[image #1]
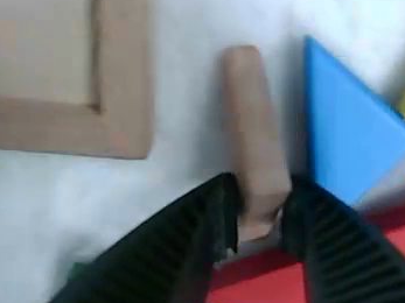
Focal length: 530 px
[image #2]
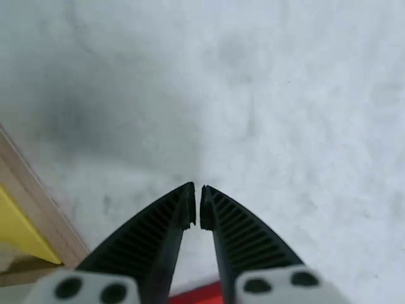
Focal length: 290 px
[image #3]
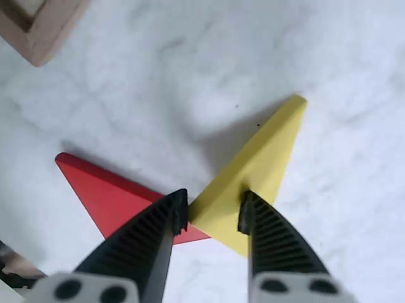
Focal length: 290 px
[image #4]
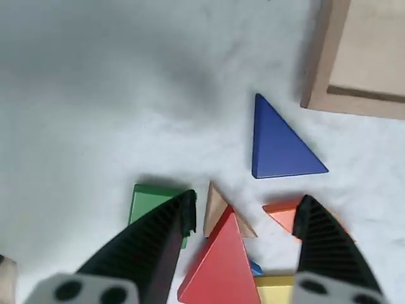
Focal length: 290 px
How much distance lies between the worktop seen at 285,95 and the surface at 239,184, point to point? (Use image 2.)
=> 4.6 centimetres or so.
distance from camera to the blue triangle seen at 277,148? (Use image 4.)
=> Close to 18.5 centimetres.
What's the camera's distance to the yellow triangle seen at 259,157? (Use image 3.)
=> I'd say 12.1 centimetres.
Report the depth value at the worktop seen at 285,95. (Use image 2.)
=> Maybe 11.3 centimetres.
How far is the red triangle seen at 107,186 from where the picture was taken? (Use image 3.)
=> I'd say 15.8 centimetres.
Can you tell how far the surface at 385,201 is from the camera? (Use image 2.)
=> The depth is 13.7 centimetres.
